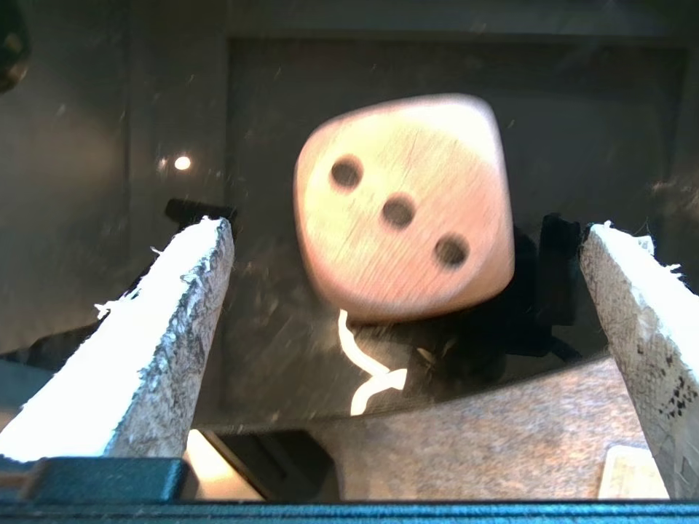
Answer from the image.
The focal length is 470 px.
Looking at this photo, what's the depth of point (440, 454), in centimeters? 61.1 centimeters
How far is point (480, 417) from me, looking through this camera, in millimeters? 596 millimeters
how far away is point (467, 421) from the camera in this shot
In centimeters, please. 60.0 centimeters
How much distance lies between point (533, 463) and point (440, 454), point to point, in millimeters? 118 millimeters
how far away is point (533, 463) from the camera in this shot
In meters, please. 0.587 meters
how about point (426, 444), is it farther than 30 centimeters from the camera yep
